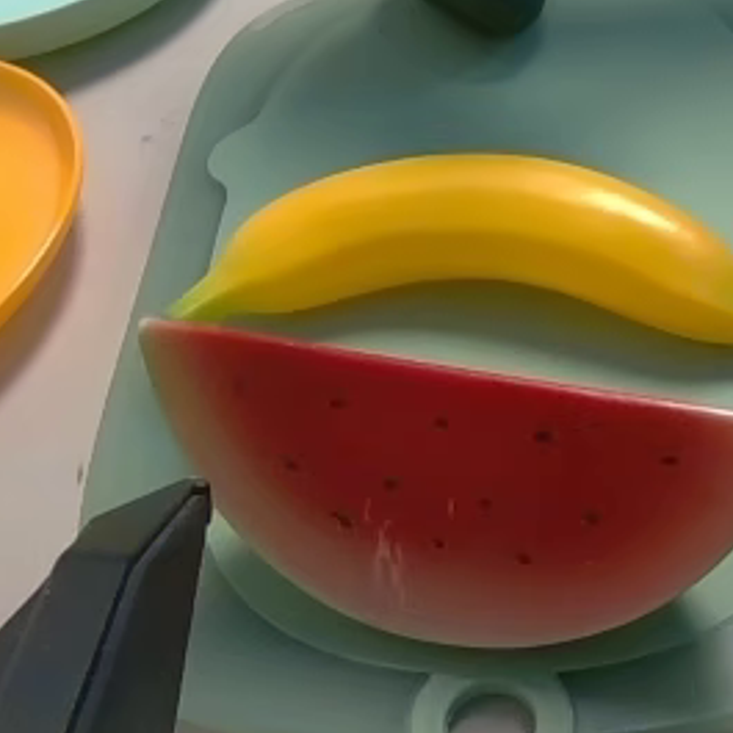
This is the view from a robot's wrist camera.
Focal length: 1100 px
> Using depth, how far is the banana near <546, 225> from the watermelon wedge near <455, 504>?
Approximately 11.4 centimetres.
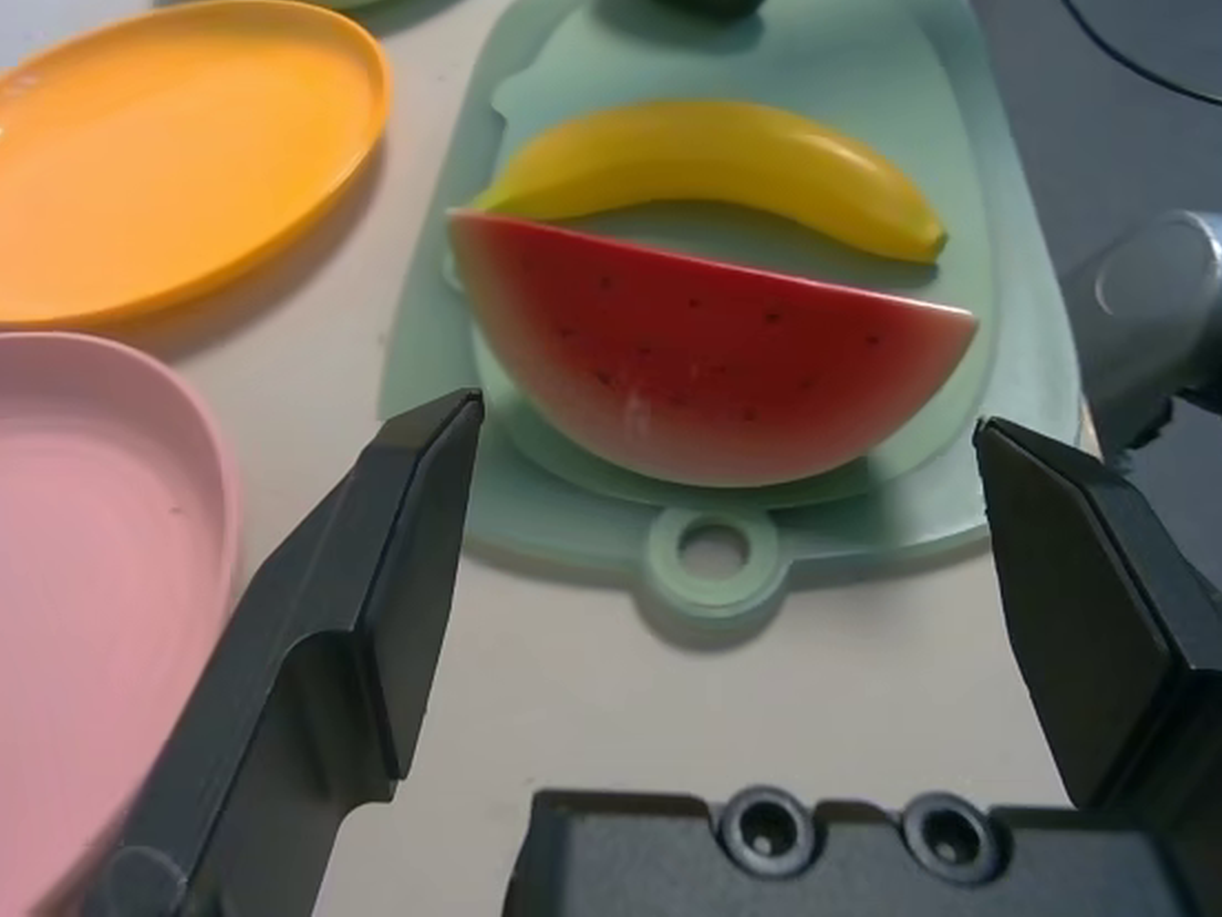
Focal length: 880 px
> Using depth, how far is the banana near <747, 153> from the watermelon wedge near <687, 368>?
Approximately 11.8 centimetres.
